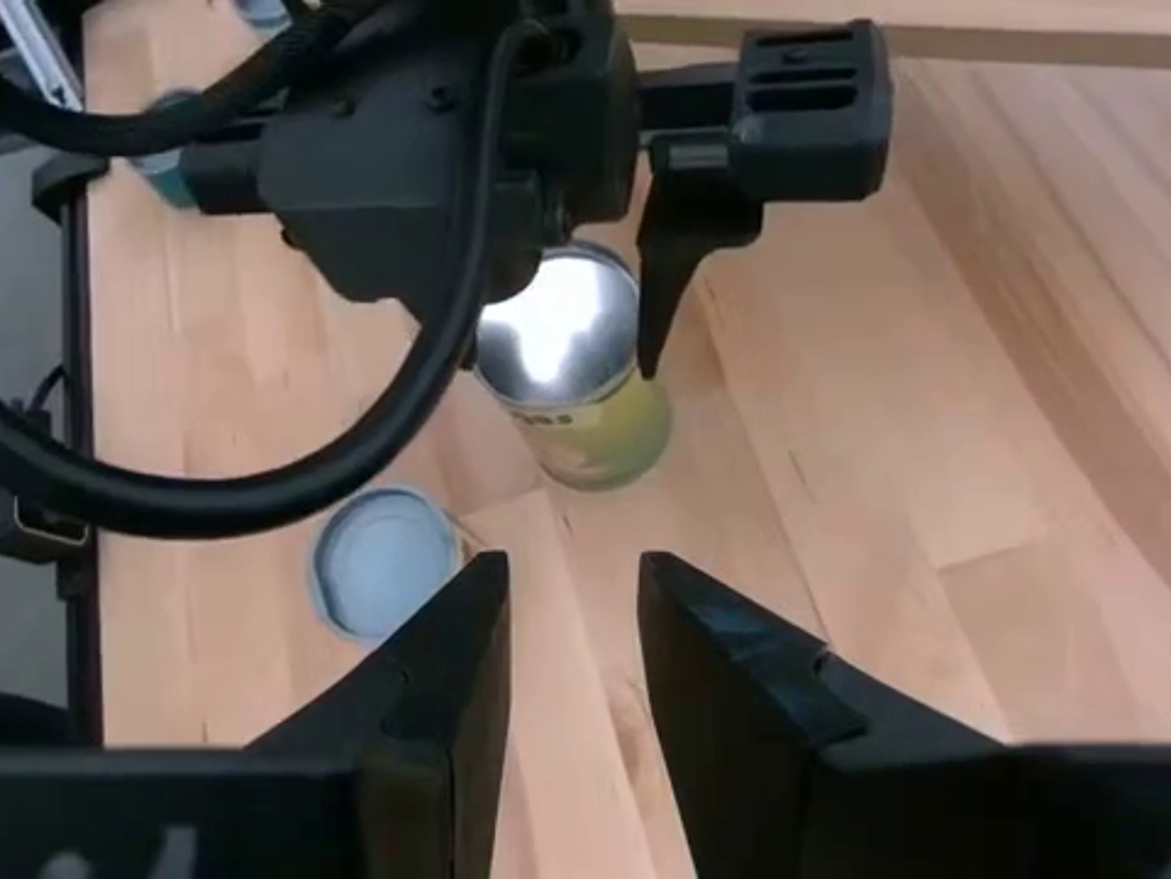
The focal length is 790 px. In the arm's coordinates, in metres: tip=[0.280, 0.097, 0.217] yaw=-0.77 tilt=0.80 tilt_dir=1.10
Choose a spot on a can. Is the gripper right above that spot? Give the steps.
Can: at (567, 382)
Going straight down, the gripper lands at: (706, 706)
Error right in the image ~ -0.030 m
Error up in the image ~ 0.097 m
Image right, in the arm's axes = (cos(yaw), sin(yaw)) = (cos(-0.77), sin(-0.77)) = (0.718, -0.696)
Image up, in the arm's axes = (-sin(yaw), cos(yaw)) = (0.696, 0.718)
Move = error right * image right + error up * image up = -0.030 * (0.718, -0.696) + 0.097 * (0.696, 0.718) = (0.046, 0.091) m
Target = tip + move = (0.280, 0.097) + (0.046, 0.091) = (0.326, 0.188) m
Distance to move = sqrt(0.046**2 + 0.091**2) = 0.102 m
Lined up (within 0.02 m)? 0.102 >= 0.02, so no
